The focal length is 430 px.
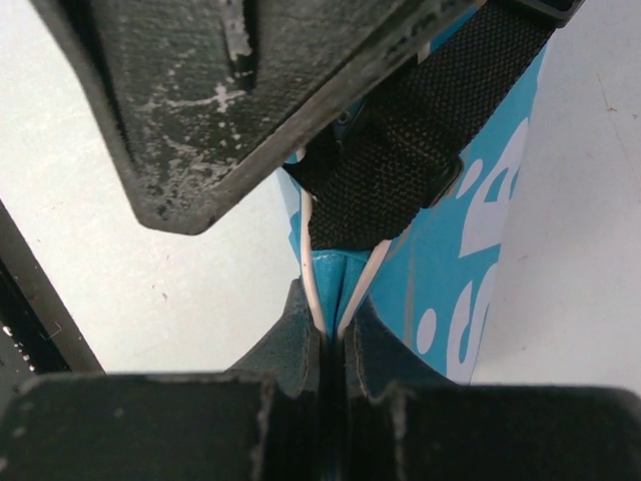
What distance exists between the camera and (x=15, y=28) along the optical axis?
25.1 centimetres

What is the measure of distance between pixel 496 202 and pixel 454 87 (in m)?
0.152

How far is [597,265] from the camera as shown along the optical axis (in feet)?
1.046

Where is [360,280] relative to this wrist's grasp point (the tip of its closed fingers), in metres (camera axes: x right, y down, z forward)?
(0.005, -0.008, -0.050)

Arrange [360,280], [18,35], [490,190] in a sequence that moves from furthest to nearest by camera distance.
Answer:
1. [18,35]
2. [490,190]
3. [360,280]

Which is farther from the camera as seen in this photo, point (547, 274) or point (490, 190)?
point (547, 274)

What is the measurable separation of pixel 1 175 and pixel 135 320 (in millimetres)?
115

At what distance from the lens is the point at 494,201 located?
229 mm

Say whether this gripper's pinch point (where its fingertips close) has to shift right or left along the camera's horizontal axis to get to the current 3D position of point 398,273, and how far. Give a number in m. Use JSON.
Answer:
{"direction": "right", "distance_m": 0.026}

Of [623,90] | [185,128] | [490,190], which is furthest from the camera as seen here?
[623,90]

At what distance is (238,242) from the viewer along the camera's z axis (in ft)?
0.922

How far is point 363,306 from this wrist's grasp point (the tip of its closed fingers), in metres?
0.034

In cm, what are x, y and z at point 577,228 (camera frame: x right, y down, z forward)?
(19.2, -0.9, 31.3)

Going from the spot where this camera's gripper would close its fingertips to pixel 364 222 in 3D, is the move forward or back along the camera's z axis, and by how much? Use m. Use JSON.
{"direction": "back", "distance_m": 0.056}

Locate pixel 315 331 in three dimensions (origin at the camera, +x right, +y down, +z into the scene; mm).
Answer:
(-1, 21, 99)

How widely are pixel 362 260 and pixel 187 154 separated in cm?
4.6

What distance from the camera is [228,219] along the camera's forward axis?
278 millimetres

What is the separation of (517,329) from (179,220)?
0.302 meters

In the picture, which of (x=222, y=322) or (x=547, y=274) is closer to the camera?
(x=222, y=322)

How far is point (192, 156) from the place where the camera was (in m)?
0.067

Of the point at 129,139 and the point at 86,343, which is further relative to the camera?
the point at 86,343

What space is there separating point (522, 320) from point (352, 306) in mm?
261

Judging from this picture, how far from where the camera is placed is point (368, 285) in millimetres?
101

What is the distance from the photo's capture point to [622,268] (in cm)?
32.2

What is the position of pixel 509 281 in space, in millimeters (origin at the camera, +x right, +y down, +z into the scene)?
(139, 30, 311)

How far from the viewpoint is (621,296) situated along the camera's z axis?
325 mm
